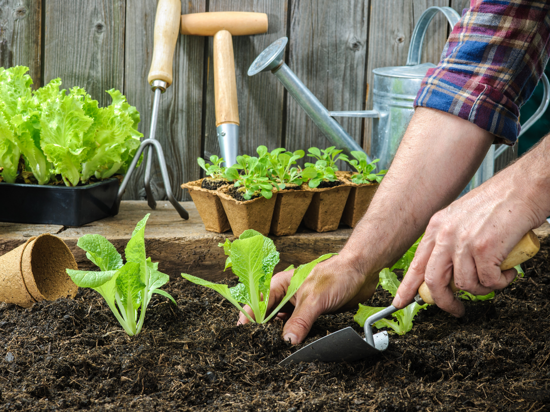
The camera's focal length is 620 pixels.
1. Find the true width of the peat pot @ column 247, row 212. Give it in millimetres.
60 millimetres.
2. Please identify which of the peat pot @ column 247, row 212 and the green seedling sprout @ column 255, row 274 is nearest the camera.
The green seedling sprout.
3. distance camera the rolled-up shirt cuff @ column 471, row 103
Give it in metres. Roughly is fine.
0.59 metres.
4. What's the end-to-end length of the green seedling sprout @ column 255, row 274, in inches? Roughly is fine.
6 inches.
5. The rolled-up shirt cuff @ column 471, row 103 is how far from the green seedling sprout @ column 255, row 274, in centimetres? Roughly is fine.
26 centimetres.
